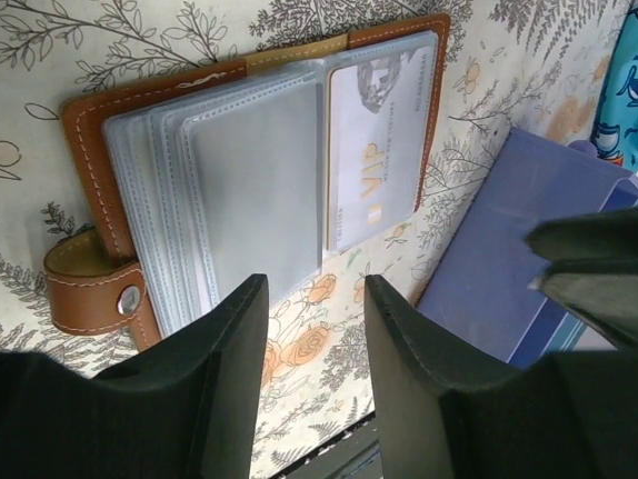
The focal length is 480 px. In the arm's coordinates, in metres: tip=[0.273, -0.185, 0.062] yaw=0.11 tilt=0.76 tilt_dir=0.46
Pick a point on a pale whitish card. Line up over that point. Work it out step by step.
Pale whitish card: pixel (379, 89)
Going straight down, the gripper lands at: (256, 229)
Offset right in the picture: about 0.066 m
Offset up in the picture: about 0.032 m
Picture right, in the arm's axes = (cos(yaw), sin(yaw)) = (cos(0.11), sin(0.11)) = (0.994, 0.110)
Picture up, in the arm's axes = (-sin(yaw), cos(yaw)) = (-0.110, 0.994)
Move = offset right * picture right + offset up * picture up = 0.066 * (0.994, 0.110) + 0.032 * (-0.110, 0.994) = (0.062, 0.039) m
Target = tip + move = (0.273, -0.185) + (0.062, 0.039) = (0.335, -0.146) m
Length of the move = sqrt(0.062^2 + 0.039^2) = 0.073 m
Lined up before moving (within 0.02 m)? 0.073 >= 0.02, so no
